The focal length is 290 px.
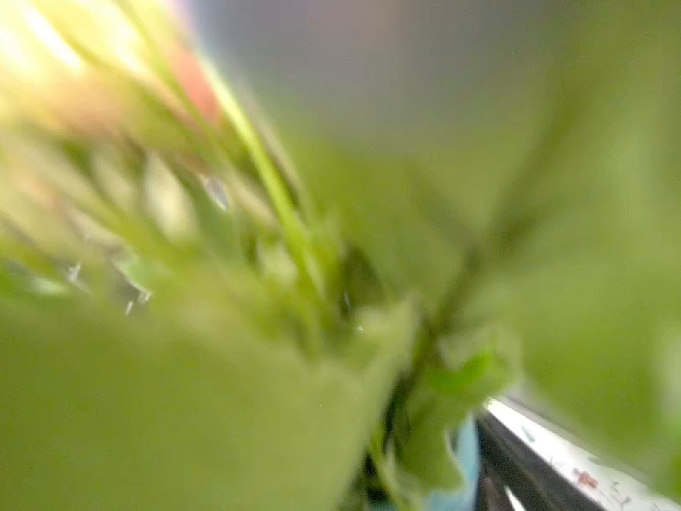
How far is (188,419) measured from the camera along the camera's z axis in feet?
0.249

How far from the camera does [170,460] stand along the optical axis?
0.228 feet

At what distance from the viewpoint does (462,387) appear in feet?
0.261

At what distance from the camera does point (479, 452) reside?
0.285 feet

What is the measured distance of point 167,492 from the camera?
66 mm

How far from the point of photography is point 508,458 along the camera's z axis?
3.13 inches
